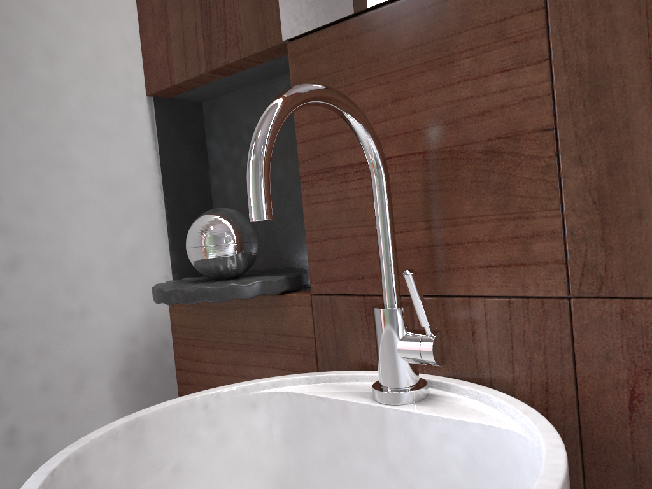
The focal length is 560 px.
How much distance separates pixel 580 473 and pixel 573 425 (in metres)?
0.04

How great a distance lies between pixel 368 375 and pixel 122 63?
61 cm

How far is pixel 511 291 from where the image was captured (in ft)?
1.80

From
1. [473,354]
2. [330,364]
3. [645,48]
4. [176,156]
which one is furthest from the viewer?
[176,156]

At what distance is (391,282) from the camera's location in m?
0.57

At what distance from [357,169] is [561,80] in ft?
0.78

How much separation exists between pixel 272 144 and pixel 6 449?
58 cm

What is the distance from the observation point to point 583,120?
49cm

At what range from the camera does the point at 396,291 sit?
57 cm

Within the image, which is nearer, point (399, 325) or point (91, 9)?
point (399, 325)

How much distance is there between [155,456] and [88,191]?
42cm

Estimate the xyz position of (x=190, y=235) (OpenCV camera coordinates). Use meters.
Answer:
(-0.19, -0.01, 0.77)

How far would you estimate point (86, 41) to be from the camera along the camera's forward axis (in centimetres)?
84

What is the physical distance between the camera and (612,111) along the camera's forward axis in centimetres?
48

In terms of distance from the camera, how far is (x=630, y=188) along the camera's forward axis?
474 mm

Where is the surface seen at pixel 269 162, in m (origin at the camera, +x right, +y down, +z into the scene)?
(-0.04, -0.06, 0.44)

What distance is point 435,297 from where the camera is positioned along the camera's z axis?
0.60 m

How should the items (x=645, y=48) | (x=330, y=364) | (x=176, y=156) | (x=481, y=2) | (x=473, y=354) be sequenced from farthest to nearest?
1. (x=176, y=156)
2. (x=330, y=364)
3. (x=473, y=354)
4. (x=481, y=2)
5. (x=645, y=48)

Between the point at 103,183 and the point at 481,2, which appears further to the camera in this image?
the point at 103,183

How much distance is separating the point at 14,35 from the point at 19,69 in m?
0.05

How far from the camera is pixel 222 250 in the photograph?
0.75 meters

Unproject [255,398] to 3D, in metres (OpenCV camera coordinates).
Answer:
(-0.08, 0.18, 0.65)
